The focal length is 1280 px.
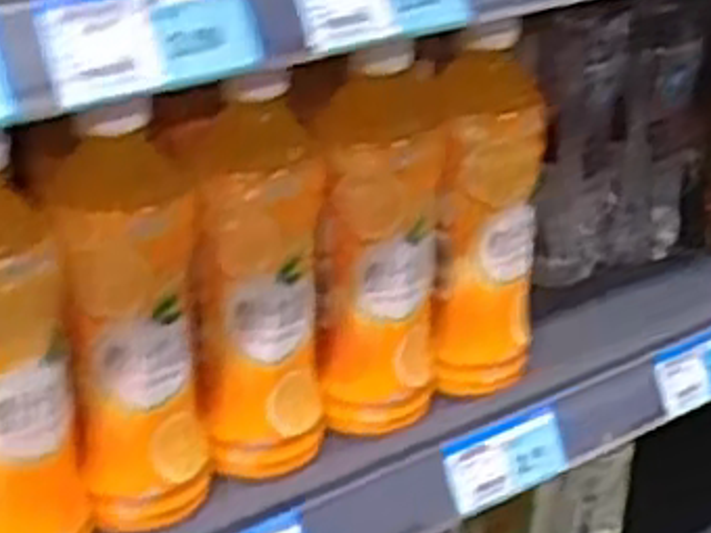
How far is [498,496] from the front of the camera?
69.2 cm

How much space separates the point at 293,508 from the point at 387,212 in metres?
0.15

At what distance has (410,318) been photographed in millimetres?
654

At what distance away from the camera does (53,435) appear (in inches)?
21.18

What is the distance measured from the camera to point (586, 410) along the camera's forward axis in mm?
724

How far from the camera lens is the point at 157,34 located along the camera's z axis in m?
0.46

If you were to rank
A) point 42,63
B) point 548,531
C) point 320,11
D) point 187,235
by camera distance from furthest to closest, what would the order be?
point 548,531 → point 187,235 → point 320,11 → point 42,63

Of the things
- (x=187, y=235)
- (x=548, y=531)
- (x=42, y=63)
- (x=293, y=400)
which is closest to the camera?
(x=42, y=63)

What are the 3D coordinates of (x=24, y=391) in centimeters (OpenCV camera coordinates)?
(-13.5, 5.1, 52.0)

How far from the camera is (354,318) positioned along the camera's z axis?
654 mm

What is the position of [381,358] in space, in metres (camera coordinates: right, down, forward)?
(0.013, 0.047, 0.659)

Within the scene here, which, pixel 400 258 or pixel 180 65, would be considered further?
pixel 400 258

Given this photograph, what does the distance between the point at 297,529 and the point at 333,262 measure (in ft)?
0.44

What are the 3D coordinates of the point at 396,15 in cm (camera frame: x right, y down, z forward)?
(1.6, -9.9, 50.8)

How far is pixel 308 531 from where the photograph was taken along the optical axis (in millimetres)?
627

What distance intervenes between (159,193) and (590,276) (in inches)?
13.92

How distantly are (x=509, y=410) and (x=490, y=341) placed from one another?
4.2 centimetres

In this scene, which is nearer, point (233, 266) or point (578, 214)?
point (233, 266)

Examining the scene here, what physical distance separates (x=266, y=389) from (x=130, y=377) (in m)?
0.08

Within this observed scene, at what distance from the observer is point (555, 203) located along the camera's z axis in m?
0.81

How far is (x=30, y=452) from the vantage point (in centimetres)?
53.6

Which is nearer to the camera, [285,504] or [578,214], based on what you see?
[285,504]

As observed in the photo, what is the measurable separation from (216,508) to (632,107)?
364mm
